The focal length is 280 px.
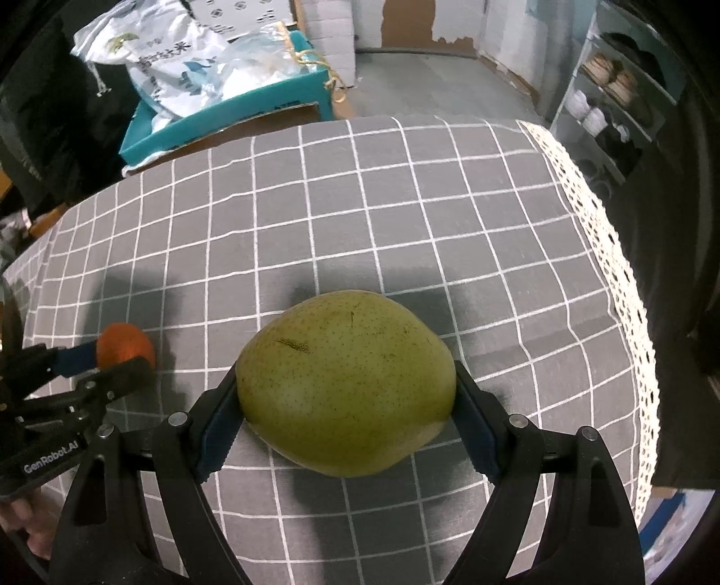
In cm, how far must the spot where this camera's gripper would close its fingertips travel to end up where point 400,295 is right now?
6.2

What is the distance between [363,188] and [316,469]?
17.9cm

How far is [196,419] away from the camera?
7.0 centimetres

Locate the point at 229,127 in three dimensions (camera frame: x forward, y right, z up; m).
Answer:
(0.331, -0.176, 0.243)

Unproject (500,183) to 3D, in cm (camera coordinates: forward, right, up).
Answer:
(18.3, 11.9, 8.5)

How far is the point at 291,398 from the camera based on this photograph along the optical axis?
0.07m

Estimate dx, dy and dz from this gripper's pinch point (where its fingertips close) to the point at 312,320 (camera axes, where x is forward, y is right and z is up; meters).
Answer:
(-0.046, -0.012, 0.028)

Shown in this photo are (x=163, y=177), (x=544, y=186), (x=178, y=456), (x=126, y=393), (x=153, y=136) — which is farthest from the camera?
(x=153, y=136)

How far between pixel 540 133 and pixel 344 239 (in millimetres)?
219

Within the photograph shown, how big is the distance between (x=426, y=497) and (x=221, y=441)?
120 mm

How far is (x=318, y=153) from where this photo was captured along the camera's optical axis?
7.79 inches

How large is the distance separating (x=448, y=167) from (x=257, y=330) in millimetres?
183

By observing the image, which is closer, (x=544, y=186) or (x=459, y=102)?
(x=544, y=186)

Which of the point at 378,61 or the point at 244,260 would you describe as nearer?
the point at 244,260

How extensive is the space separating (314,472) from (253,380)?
0.09m

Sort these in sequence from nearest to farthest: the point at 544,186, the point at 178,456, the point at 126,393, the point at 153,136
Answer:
1. the point at 178,456
2. the point at 126,393
3. the point at 544,186
4. the point at 153,136

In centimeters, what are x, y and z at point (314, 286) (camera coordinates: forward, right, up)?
(17.8, -2.2, 0.3)

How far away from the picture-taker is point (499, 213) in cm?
17.9

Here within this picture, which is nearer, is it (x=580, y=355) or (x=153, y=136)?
(x=580, y=355)

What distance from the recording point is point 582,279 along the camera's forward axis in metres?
0.14

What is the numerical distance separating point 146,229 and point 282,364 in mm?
216

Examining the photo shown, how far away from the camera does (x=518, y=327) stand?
150 mm

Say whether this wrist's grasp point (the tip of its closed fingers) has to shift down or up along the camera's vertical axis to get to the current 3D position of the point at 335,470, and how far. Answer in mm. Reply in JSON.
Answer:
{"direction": "down", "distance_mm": 22}

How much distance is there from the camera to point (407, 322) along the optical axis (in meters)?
0.09

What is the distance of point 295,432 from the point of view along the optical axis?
7.4 cm

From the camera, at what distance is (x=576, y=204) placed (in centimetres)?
16.0

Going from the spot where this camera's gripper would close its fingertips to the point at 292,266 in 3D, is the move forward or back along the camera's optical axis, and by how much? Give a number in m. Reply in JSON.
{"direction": "forward", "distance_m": 0.054}
